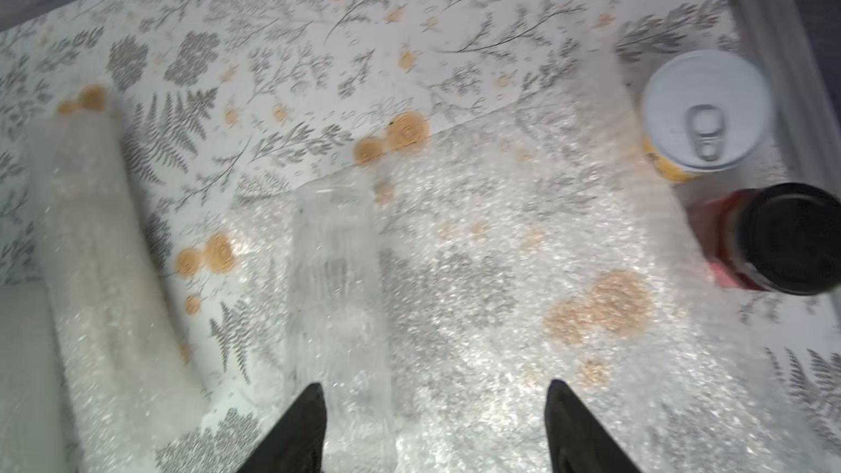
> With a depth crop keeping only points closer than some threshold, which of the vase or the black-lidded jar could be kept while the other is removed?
the black-lidded jar
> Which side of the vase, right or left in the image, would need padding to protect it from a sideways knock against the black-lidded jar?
right
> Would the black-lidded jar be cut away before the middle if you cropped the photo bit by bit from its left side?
no
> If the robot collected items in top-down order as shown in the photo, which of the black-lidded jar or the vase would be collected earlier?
the black-lidded jar
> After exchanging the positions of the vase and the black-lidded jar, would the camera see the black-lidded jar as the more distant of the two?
yes
